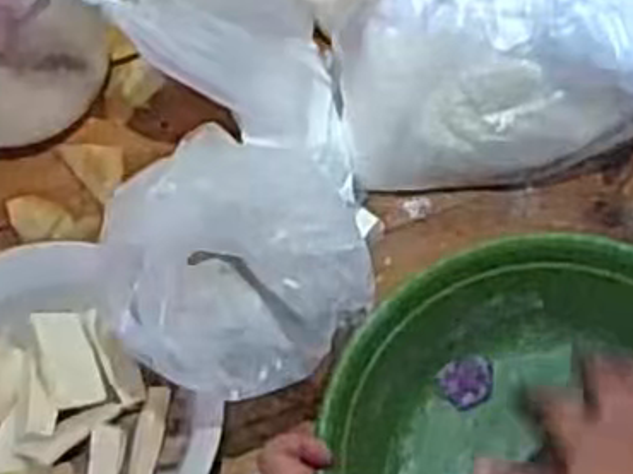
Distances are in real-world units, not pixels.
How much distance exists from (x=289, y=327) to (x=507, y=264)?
12.0 cm

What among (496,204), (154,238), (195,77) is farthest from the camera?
(496,204)

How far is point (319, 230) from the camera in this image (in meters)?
0.581

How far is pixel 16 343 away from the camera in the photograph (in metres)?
0.667

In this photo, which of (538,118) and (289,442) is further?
(538,118)

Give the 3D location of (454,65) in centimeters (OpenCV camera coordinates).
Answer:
(7.5, -9.3, 62.4)

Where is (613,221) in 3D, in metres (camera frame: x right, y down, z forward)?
(0.183, -0.009, 0.701)

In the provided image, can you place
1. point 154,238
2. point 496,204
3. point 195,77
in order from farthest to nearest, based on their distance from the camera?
1. point 496,204
2. point 195,77
3. point 154,238

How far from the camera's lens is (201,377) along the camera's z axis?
57.7cm

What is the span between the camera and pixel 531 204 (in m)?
0.710

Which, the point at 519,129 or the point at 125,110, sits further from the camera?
the point at 125,110

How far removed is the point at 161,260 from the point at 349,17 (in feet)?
0.646

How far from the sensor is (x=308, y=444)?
1.874 ft

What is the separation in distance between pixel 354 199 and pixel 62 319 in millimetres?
189

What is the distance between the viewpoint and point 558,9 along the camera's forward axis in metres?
0.602

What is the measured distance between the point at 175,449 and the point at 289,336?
4.54 inches

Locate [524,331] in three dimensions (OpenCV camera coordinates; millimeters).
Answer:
(122, 55, 670)

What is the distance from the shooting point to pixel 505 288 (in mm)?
656

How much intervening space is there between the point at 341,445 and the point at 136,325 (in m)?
0.131

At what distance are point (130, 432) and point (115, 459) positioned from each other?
0.68 inches

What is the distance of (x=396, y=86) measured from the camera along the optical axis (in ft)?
2.083

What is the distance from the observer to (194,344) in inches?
22.86

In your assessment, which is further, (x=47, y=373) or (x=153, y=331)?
(x=47, y=373)
